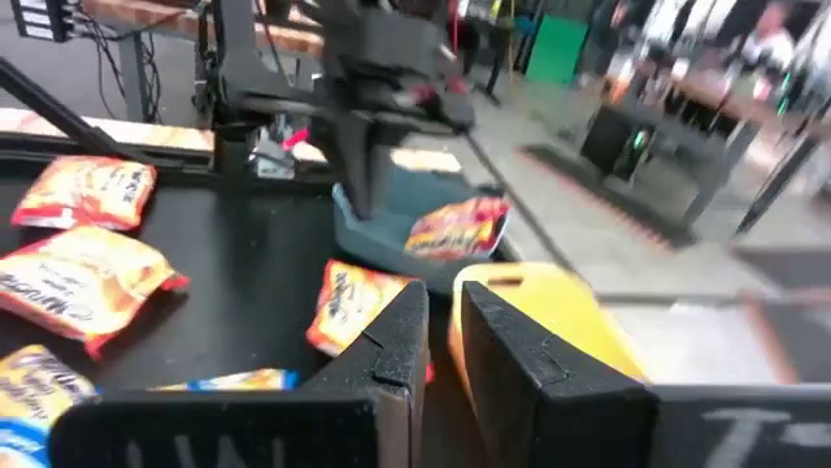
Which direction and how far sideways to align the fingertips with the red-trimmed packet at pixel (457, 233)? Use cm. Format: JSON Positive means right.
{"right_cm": 4.0}
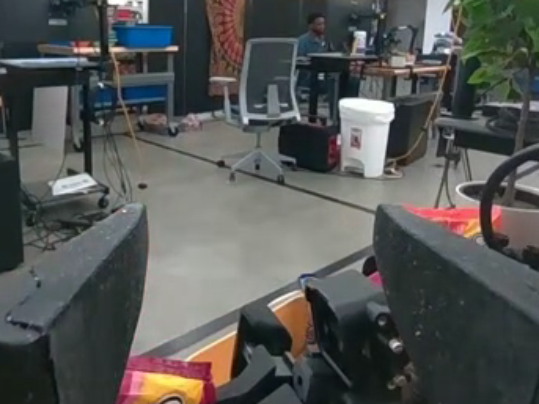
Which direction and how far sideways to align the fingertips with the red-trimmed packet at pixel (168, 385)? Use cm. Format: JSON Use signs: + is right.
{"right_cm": -3.5}
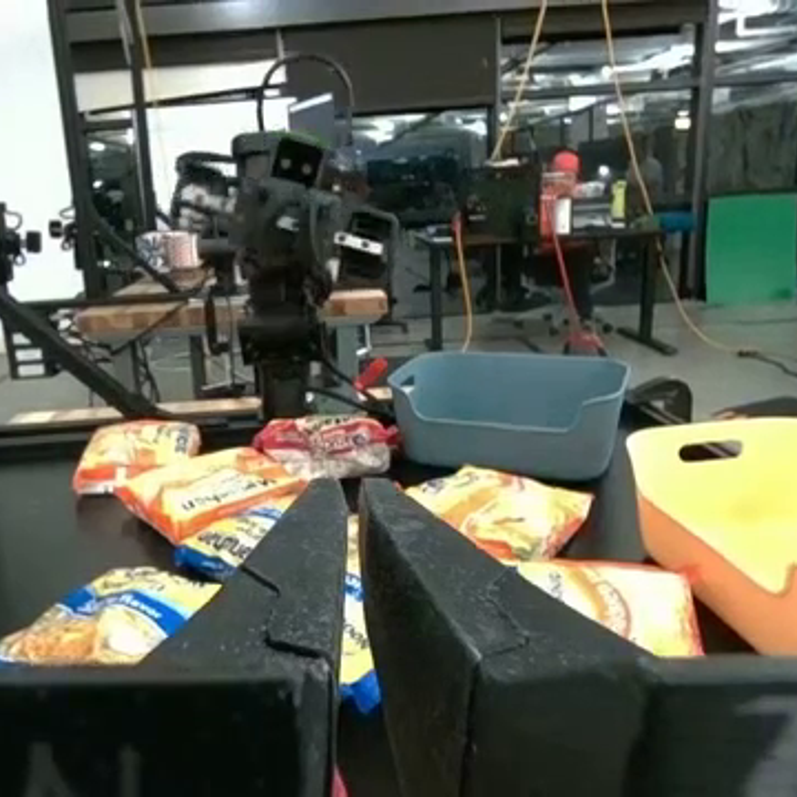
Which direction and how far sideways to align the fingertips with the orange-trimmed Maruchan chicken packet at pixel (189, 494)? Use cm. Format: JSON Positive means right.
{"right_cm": -8.9}
